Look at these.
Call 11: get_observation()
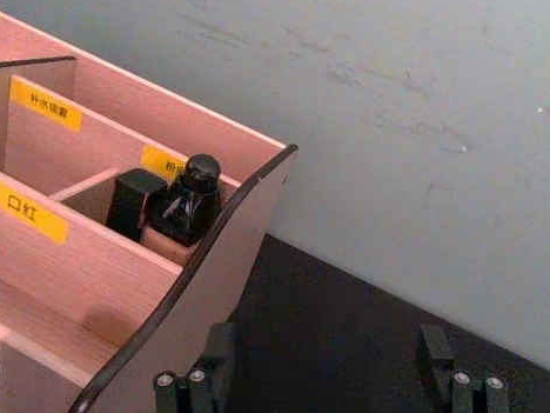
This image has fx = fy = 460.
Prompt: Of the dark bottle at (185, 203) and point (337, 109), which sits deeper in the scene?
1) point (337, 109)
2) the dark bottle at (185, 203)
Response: 1

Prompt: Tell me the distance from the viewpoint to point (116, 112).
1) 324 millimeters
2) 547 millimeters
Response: 1

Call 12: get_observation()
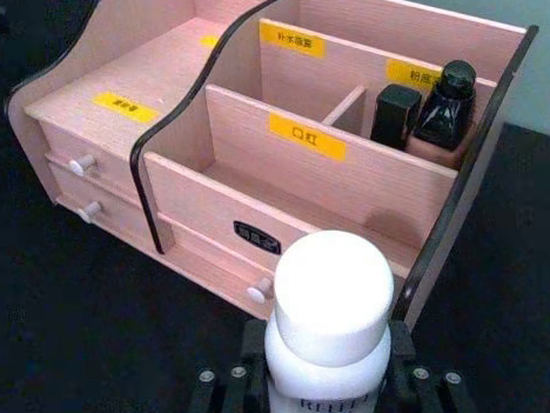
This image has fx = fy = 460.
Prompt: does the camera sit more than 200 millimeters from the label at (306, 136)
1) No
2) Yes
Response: 2

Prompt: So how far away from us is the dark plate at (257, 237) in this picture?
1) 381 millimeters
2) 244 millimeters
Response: 2

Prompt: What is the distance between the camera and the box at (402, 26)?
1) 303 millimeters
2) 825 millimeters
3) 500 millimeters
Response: 1

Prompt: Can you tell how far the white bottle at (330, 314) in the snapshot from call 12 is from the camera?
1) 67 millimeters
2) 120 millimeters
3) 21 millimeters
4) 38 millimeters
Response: 2

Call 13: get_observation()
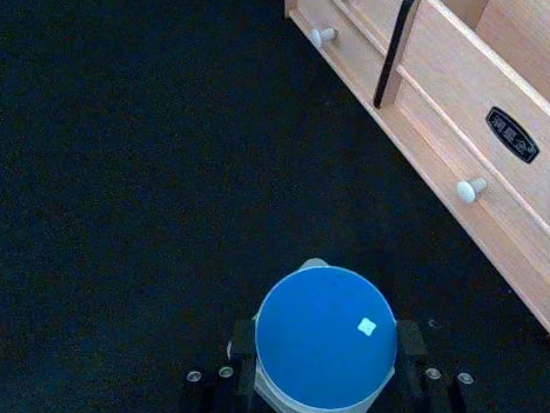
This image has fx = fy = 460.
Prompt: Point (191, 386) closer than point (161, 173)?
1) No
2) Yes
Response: 2

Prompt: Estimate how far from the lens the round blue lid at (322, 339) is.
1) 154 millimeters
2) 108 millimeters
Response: 1

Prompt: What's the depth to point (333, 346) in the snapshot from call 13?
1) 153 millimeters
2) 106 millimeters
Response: 1

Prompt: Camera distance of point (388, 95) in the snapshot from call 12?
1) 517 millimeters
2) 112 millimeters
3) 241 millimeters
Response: 3

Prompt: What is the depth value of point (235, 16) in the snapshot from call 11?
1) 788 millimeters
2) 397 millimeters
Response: 2

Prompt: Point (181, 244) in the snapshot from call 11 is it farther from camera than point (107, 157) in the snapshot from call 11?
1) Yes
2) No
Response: 2

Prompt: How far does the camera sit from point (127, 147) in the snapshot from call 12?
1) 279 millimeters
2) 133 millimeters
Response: 1

